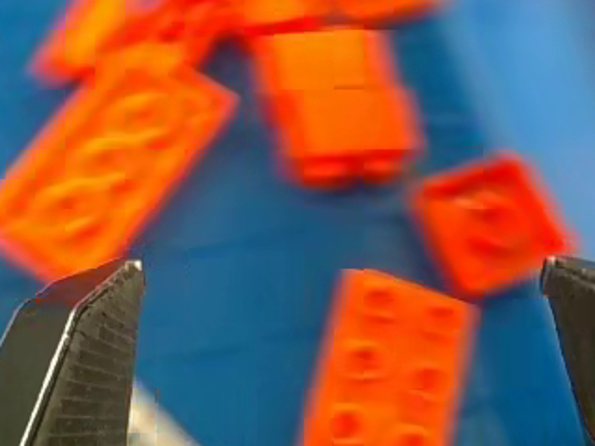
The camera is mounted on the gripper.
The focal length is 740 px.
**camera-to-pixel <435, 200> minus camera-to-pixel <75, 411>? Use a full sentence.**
Pixel <435, 200> sits deeper in the scene than pixel <75, 411>, by 111 mm.

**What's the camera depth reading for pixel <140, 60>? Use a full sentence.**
The distance from the camera to pixel <140, 60> comes out to 180 mm.

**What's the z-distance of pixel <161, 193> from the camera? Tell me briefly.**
The camera sees pixel <161, 193> at a depth of 171 mm.

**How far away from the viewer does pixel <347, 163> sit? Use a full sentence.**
From where the picture was taken, pixel <347, 163> is about 181 mm away.

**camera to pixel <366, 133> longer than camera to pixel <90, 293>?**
Yes.

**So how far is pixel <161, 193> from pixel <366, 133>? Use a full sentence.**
Measured point to point, pixel <161, 193> and pixel <366, 133> are 52 mm apart.

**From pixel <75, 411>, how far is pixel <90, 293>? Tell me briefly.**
The Euclidean distance from pixel <75, 411> to pixel <90, 293> measures 14 mm.

